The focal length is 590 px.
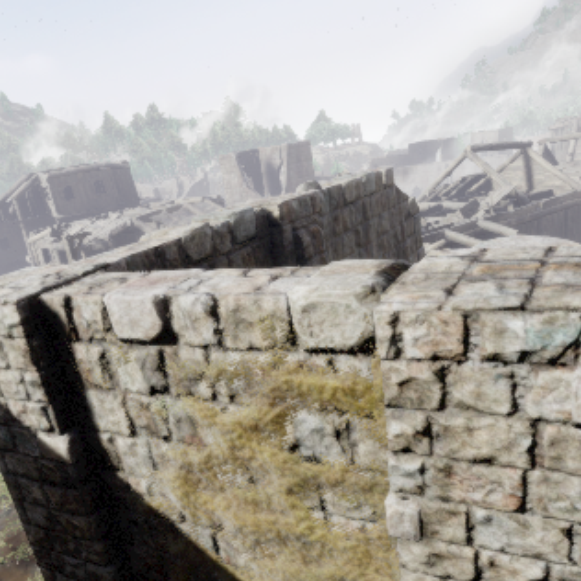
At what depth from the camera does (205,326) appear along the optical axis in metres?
4.69

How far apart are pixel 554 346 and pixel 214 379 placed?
8.59 ft

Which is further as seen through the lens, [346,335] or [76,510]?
[76,510]

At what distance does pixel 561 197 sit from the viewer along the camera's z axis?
114 feet

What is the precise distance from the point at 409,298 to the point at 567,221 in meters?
35.1

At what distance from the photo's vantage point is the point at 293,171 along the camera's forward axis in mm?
54527

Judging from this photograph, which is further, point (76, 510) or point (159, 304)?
point (76, 510)

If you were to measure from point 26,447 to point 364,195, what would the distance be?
9.26 metres

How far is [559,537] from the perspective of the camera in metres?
3.43

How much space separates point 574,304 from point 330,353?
163 cm

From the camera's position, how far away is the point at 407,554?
3978mm

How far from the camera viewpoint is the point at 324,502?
15.2 feet

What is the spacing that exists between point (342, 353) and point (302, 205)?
626 centimetres

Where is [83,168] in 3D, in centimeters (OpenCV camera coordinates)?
(-1525, -860, 4569)

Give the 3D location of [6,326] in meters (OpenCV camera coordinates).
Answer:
(-2.63, 0.35, 5.44)

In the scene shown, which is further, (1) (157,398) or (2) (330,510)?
(1) (157,398)

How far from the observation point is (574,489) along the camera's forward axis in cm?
331

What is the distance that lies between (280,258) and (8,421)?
5.04 metres

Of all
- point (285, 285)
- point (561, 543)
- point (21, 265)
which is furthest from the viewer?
point (21, 265)

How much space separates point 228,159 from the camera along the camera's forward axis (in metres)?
54.8

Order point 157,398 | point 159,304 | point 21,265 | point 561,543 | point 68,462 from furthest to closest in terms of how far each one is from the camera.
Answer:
point 21,265, point 68,462, point 157,398, point 159,304, point 561,543

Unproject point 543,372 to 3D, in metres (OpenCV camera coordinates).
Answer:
(1.39, 0.46, 3.23)

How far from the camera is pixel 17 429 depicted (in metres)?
5.91
